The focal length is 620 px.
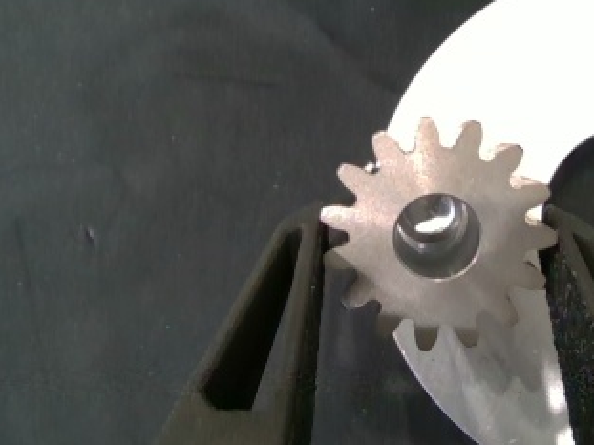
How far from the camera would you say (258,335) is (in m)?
0.094

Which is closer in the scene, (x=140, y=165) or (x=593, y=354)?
(x=593, y=354)

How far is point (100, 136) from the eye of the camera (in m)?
0.186

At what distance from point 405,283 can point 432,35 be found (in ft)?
0.300

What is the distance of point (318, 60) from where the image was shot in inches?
6.91

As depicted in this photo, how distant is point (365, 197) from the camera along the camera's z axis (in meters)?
0.108

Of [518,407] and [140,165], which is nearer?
[518,407]

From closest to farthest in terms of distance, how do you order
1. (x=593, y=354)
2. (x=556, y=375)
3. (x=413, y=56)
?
1. (x=593, y=354)
2. (x=556, y=375)
3. (x=413, y=56)

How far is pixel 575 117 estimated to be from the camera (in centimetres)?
15.2

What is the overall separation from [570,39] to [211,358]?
0.124 meters

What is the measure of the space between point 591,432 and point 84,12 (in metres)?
0.174

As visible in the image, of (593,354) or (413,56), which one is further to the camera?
(413,56)

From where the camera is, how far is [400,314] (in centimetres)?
10.7

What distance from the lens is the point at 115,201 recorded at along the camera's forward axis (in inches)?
7.18

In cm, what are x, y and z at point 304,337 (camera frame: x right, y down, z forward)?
(0.1, 1.6, 8.9)

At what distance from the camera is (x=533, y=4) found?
154 millimetres

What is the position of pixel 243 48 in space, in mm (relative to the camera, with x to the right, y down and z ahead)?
(-14, -49, 180)

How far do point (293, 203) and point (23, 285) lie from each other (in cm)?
8.0

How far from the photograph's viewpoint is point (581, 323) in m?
0.090

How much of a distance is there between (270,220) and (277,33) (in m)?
0.053

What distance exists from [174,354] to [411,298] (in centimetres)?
8.9

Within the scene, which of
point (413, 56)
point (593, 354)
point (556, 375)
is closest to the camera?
point (593, 354)

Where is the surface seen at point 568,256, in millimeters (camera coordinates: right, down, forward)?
(45, 6, 97)
